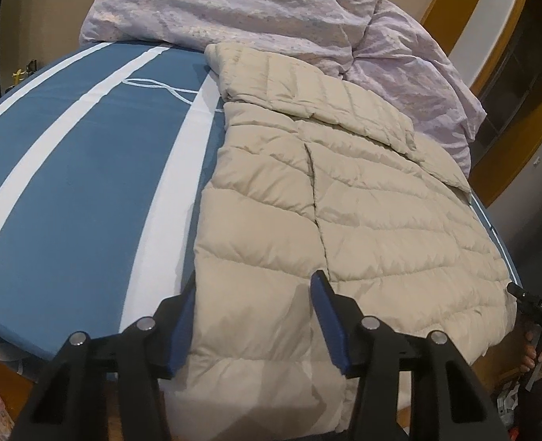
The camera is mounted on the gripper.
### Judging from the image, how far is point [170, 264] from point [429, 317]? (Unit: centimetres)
About 18.4 centimetres

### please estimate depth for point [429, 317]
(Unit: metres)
About 0.146 metres

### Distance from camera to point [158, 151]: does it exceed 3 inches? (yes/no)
Yes

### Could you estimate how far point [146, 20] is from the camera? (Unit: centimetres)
About 31.3 centimetres

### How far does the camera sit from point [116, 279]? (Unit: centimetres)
About 10.8 centimetres

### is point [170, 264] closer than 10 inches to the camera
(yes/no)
Yes

